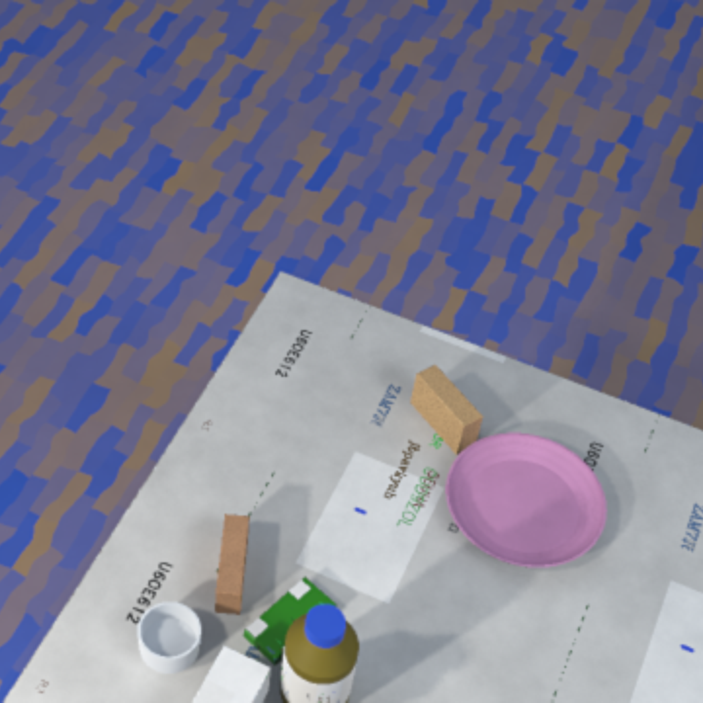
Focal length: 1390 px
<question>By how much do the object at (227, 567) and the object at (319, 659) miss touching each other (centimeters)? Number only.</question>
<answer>6</answer>
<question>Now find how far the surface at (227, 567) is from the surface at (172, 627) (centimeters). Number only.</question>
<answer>7</answer>
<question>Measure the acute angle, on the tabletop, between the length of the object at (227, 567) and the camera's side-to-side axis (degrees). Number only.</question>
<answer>88</answer>
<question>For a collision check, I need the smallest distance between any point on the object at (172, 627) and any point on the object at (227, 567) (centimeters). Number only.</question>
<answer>2</answer>
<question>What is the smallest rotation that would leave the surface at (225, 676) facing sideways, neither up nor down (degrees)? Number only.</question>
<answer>90</answer>
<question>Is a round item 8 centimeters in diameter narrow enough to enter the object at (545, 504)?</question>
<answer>yes</answer>
